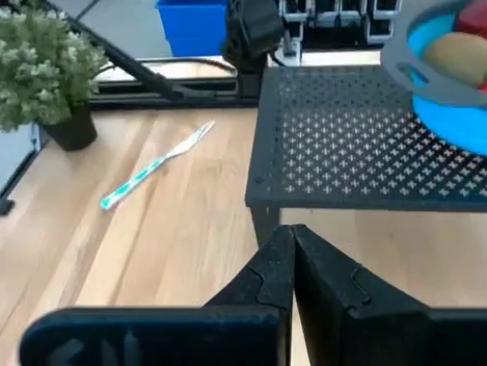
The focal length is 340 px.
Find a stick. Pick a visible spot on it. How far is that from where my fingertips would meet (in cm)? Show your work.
Where the fingertips would meet: pixel (289, 237), depth ≈ 10.9 cm
Stick: pixel (153, 163), depth ≈ 52.2 cm
Ahead = object depth − fingertip depth = 52.2 − 10.9 = 41.3 cm
Right of the fingertips ≈ -17.2 cm
Down from the fingertips ≈ -4.4 cm
Distance = √(ahead² + right² + down²) = √(41.3² + (-17.2)² + (-4.4)²) = 45.0 cm
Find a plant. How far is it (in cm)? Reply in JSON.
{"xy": [22, 58], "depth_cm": 41.5}
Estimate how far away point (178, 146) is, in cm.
55.1
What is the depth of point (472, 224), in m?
0.410
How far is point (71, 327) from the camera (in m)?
0.034
